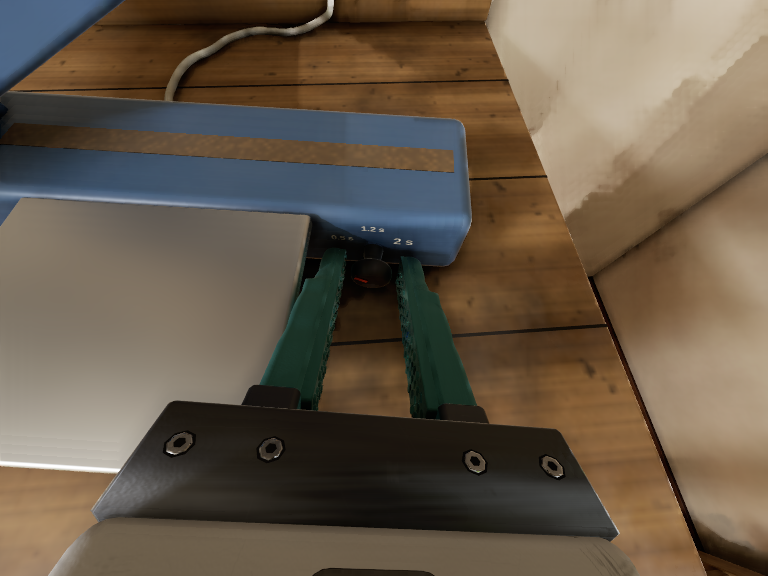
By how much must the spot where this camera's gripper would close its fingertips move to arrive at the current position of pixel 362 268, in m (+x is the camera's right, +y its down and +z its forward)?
(-0.004, 0.002, -0.015)

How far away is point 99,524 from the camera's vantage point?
1.62 inches

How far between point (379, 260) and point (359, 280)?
0.01 metres

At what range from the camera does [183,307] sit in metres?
0.12

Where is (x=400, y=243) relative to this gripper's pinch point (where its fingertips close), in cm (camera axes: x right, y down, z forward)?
(1.6, -1.2, -0.4)

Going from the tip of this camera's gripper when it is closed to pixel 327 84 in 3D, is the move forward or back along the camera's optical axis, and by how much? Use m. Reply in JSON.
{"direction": "forward", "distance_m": 0.106}

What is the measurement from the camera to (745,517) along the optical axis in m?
0.65

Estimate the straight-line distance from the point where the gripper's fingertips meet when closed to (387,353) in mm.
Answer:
50

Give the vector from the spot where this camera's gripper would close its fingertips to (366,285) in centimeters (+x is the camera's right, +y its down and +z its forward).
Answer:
(-0.3, 1.1, -0.3)

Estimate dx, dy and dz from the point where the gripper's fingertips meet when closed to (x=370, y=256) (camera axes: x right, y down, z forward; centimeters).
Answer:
(0.0, -0.5, -0.6)

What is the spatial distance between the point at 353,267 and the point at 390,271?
1.9 cm

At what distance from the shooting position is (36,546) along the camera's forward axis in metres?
0.13

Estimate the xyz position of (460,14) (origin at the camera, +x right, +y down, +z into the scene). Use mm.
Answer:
(81, -288, 318)

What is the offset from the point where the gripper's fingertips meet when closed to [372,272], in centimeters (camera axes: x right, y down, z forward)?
(0.1, 0.4, -1.5)

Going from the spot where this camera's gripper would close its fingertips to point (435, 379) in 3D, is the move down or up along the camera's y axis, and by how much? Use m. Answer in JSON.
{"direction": "down", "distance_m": 0.038}

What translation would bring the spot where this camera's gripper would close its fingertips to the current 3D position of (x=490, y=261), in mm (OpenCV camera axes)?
(77, -5, 32)

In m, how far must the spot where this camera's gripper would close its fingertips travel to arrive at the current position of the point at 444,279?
0.05

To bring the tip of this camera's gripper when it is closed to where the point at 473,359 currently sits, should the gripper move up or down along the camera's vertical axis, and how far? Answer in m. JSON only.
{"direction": "down", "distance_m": 0.053}

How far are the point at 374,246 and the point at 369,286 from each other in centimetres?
2.2

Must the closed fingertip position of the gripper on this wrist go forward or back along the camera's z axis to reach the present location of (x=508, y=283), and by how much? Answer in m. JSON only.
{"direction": "forward", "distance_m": 0.025}
